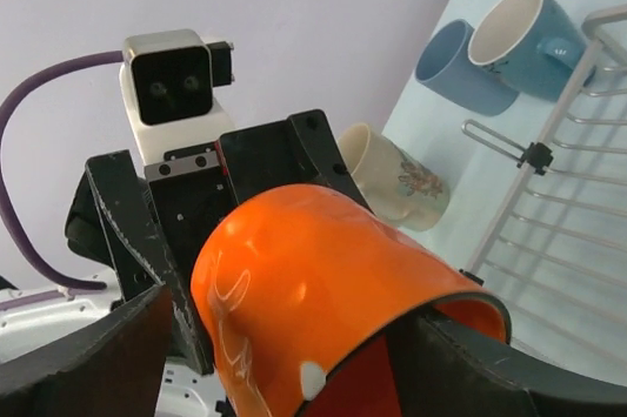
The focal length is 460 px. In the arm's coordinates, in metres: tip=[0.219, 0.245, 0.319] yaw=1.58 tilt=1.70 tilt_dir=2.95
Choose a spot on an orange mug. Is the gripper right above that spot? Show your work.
Orange mug: at (300, 276)
Going straight down, the gripper lands at: (277, 293)
Error right in the image: about 0.020 m
Error up in the image: about -0.013 m (measured parallel to the ground, though from here the point appears above the landing spot)
Image right, in the arm's axes = (cos(yaw), sin(yaw)) = (cos(1.58), sin(1.58)) = (-0.009, 1.000)
Image up, in the arm's axes = (-sin(yaw), cos(yaw)) = (-1.000, -0.009)
Move = error right * image right + error up * image up = 0.020 * (-0.009, 1.000) + (-0.013) * (-1.000, -0.009) = (0.013, 0.020) m
Goal = tip + move = (0.219, 0.245) + (0.013, 0.020) = (0.232, 0.265) m
Distance to move = sqrt(0.013^2 + 0.020^2) = 0.024 m
Lined up (within 0.02 m)? 0.024 >= 0.02, so no
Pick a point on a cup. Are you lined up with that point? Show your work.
Cup: at (446, 71)
Going straight down, the gripper lands at: (277, 293)
Error right in the image: about 0.055 m
Error up in the image: about 0.396 m
Image right, in the arm's axes = (cos(yaw), sin(yaw)) = (cos(1.58), sin(1.58)) = (-0.009, 1.000)
Image up, in the arm's axes = (-sin(yaw), cos(yaw)) = (-1.000, -0.009)
Move = error right * image right + error up * image up = 0.055 * (-0.009, 1.000) + 0.396 * (-1.000, -0.009) = (-0.396, 0.051) m
Goal = tip + move = (0.219, 0.245) + (-0.396, 0.051) = (-0.177, 0.296) m
Distance to move = sqrt((-0.396)^2 + 0.051^2) = 0.399 m
Lined up (within 0.02 m)? 0.399 >= 0.02, so no
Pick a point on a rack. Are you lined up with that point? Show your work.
Rack: at (564, 250)
Going straight down, the gripper lands at: (277, 293)
Error right in the image: about 0.012 m
Error up in the image: about 0.205 m
Image right, in the arm's axes = (cos(yaw), sin(yaw)) = (cos(1.58), sin(1.58)) = (-0.009, 1.000)
Image up, in the arm's axes = (-sin(yaw), cos(yaw)) = (-1.000, -0.009)
Move = error right * image right + error up * image up = 0.012 * (-0.009, 1.000) + 0.205 * (-1.000, -0.009) = (-0.205, 0.010) m
Goal = tip + move = (0.219, 0.245) + (-0.205, 0.010) = (0.014, 0.255) m
Distance to move = sqrt((-0.205)^2 + 0.010^2) = 0.205 m
Lined up (within 0.02 m)? 0.205 >= 0.02, so no
